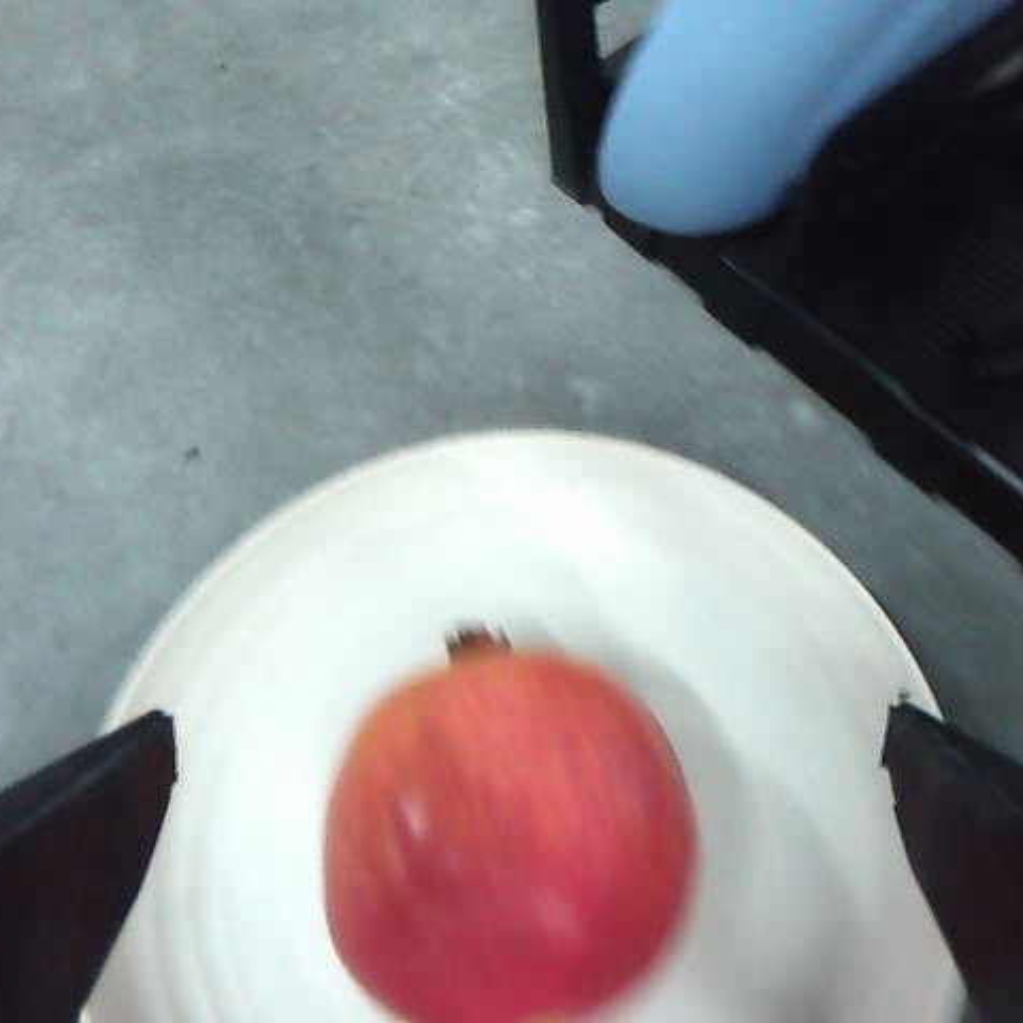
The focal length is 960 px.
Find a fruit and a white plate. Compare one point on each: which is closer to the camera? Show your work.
Fruit: pixel (510, 825), depth ≈ 17.2 cm
White plate: pixel (610, 553), depth ≈ 26.4 cm
Comparison: 17.2 < 26.4
Closer: fruit
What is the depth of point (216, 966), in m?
0.228
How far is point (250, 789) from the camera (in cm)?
24.7
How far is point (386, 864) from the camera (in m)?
0.175
